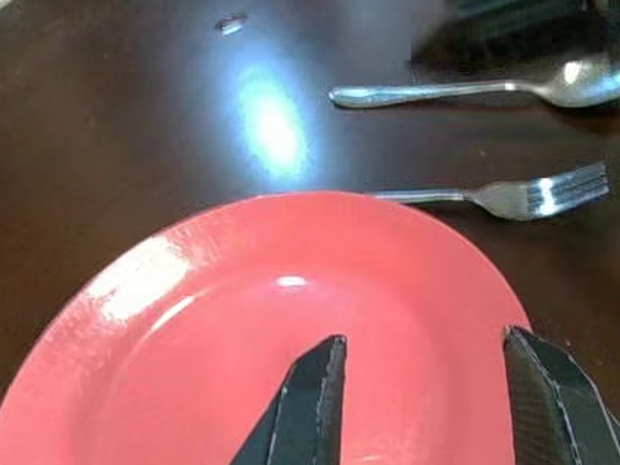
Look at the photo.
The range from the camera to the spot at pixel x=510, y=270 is 10.1 in.
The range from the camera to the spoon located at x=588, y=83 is 12.0 in.
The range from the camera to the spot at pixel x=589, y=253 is 9.9 in.
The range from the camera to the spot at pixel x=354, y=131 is 14.2 in.
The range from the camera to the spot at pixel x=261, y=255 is 11.4 in.
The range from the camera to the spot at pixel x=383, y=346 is 9.5 in.
